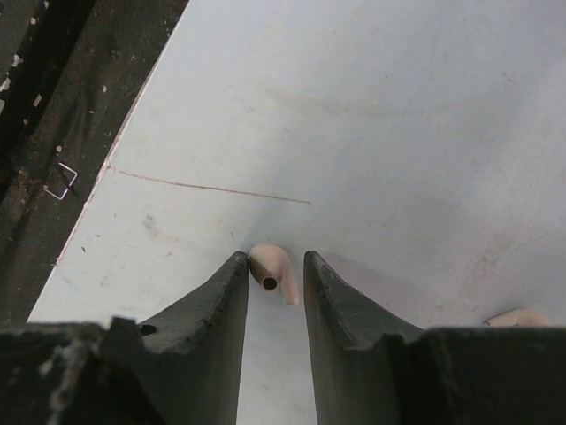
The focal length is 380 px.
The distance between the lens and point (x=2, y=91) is 0.12 m.
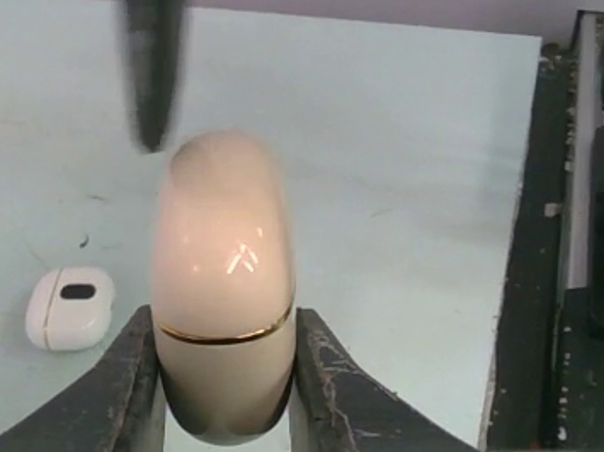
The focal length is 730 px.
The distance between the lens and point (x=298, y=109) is 0.57 m.
